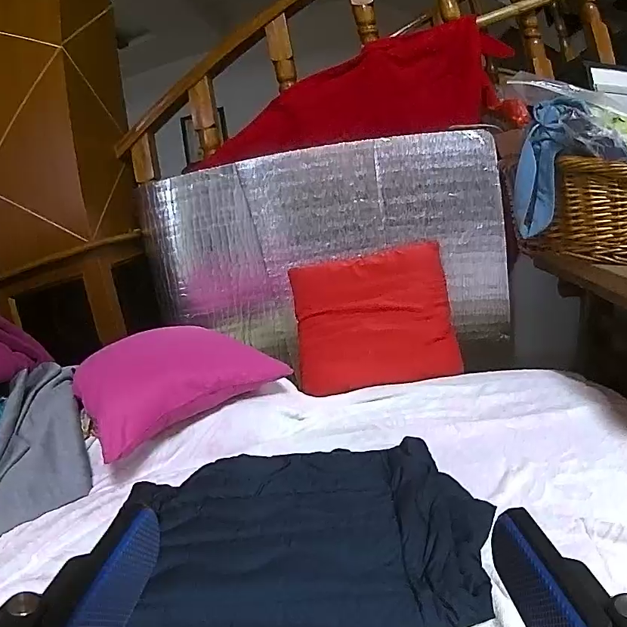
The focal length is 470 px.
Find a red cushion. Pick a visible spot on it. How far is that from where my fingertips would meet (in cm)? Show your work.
Where the fingertips would meet: pixel (324, 505), depth ≈ 12.9 cm
Red cushion: pixel (372, 315), depth ≈ 116.0 cm
Forward = object depth - fingertip depth = 116.0 - 12.9 = 103.1 cm
Right of the fingertips ≈ 13.1 cm
Down from the fingertips ≈ -19.2 cm
Distance = sqrt(forward^2 + right^2 + down^2) = sqrt(103.1^2 + 13.1^2 + (-19.2)^2) = 105.7 cm
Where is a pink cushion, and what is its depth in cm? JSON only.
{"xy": [169, 381], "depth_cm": 86.3}
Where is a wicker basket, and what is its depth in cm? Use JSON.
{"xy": [607, 210], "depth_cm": 76.1}
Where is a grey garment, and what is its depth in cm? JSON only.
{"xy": [32, 451], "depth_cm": 82.7}
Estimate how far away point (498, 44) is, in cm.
104.0
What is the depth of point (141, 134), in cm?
119.9
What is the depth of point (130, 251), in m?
1.247
